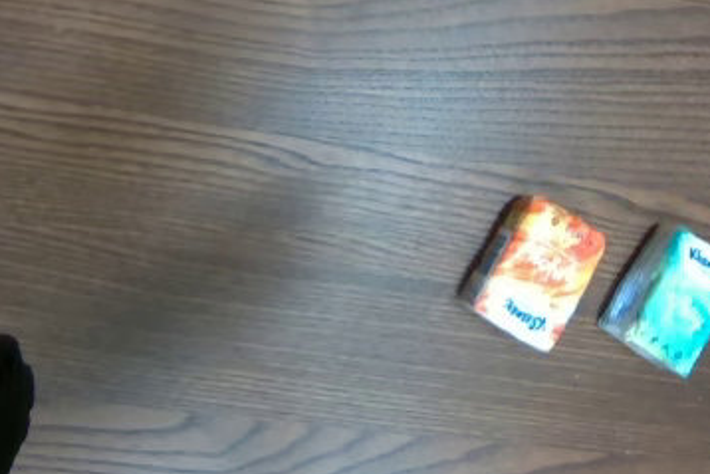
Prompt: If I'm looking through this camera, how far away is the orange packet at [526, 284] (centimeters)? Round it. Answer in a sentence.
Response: From the viewpoint of this photo, the orange packet at [526, 284] is 35 cm away.

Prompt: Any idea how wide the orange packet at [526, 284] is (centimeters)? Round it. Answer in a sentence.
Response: Side to side, the width of the orange packet at [526, 284] is about 6 cm.

